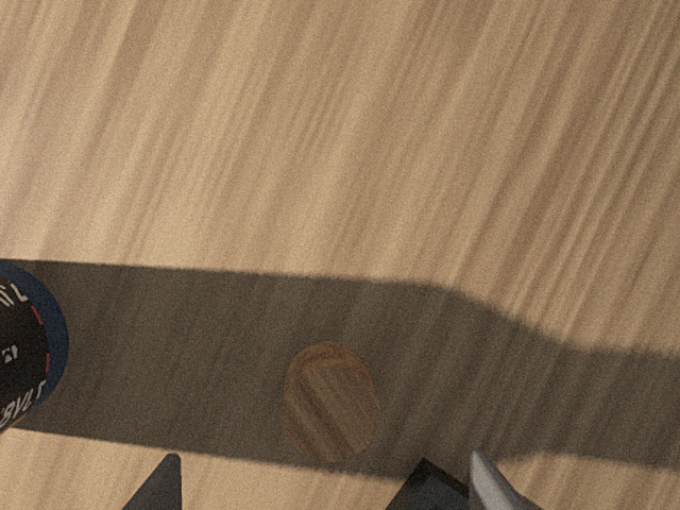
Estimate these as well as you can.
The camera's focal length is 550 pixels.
dist the point at (224, 28) to the cylinder at pixel (329, 403):
128 mm.
distance between the point at (621, 88) and the point at (533, 290):
77 mm.
farther of the cylinder at pixel (329, 403) and the point at (533, 290):
The point at (533, 290).
d(the point at (292, 299), the point at (187, 449)):
67 mm.
the point at (271, 80) → the point at (53, 421) length:
142 mm.
the point at (621, 88) z-depth:
194 mm.
the point at (292, 299) depth estimate:
195 mm.
